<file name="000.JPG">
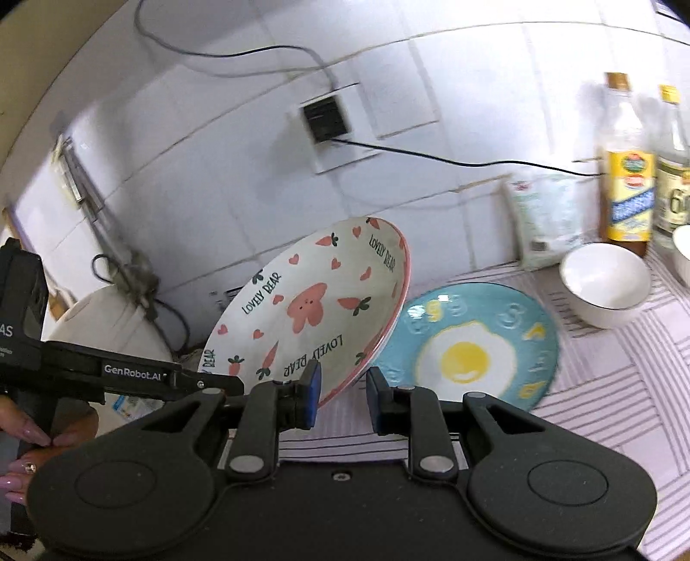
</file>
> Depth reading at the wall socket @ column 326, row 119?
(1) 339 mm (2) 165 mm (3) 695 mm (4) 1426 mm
1
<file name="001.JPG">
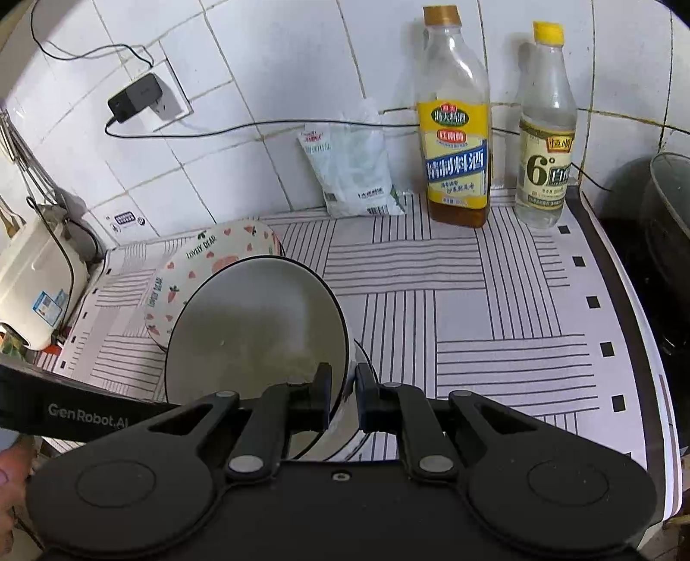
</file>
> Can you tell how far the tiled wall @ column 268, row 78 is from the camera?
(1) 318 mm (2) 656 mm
1
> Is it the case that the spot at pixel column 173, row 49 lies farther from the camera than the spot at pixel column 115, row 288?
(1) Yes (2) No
2
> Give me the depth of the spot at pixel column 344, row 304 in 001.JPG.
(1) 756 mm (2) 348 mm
2
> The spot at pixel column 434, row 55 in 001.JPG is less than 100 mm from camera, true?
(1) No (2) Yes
1
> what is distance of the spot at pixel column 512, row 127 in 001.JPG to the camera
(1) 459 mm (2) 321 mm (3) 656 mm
2
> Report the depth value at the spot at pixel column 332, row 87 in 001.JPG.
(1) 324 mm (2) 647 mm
1
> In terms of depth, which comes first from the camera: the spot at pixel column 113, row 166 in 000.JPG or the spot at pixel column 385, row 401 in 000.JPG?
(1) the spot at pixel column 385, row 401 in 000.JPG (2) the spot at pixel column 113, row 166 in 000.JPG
1
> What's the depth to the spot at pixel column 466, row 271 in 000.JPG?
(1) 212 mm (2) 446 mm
2
